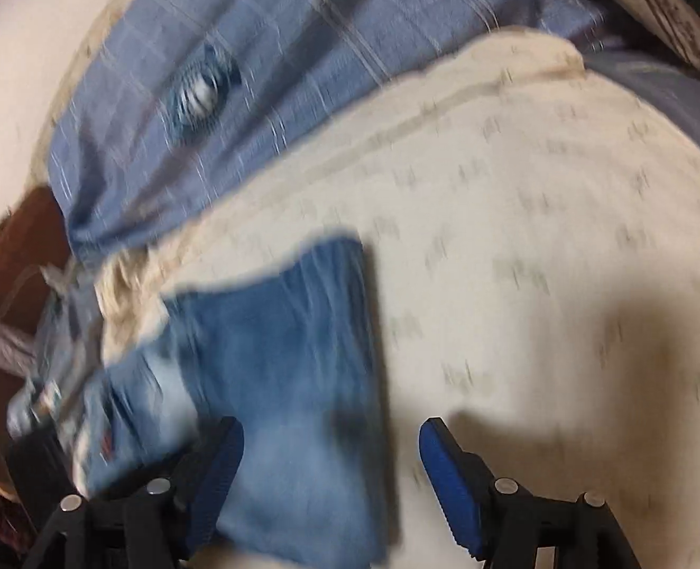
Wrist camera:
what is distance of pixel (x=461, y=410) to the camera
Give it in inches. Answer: Its depth is about 5.2 in.
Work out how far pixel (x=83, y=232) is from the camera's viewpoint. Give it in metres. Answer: 0.548 m or so.
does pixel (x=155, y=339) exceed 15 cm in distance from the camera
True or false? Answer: True.
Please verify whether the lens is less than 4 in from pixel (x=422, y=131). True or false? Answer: False.
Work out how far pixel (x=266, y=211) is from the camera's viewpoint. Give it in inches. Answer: I'd say 13.9 in.
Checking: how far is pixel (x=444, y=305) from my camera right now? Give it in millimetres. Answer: 162 mm or so.
